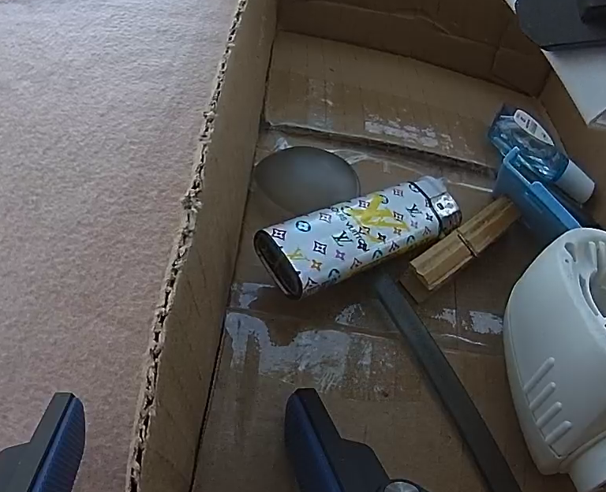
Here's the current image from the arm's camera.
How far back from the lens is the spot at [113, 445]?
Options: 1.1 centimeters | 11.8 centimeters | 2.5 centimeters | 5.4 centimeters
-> 11.8 centimeters
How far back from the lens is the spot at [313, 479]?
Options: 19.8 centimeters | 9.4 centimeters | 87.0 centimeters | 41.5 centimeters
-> 9.4 centimeters
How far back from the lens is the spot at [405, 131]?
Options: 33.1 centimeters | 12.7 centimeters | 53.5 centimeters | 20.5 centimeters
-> 20.5 centimeters
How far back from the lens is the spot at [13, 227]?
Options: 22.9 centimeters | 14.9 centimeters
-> 14.9 centimeters
